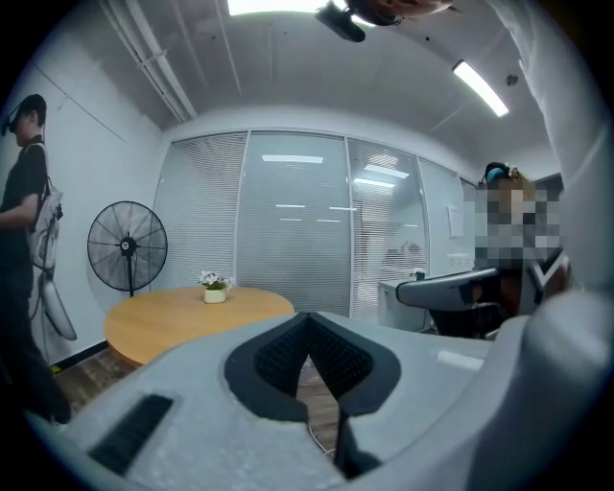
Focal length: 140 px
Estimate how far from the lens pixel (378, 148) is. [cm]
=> ~153.0 centimetres
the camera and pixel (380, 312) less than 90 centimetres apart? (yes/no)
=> no
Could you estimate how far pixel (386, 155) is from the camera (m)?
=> ~1.537 metres
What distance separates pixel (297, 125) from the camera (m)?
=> ~1.416 metres
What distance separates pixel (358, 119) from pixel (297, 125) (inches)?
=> ~33.4 inches
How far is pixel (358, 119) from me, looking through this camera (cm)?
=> ~153.6 centimetres
